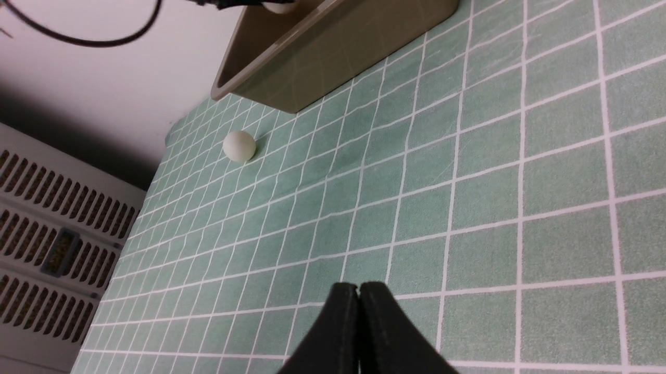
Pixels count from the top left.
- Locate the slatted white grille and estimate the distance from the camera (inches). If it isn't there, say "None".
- column 51, row 234, 44.1 inches
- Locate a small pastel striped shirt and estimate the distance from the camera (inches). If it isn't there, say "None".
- None
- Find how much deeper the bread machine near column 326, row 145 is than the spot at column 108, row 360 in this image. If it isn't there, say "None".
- None
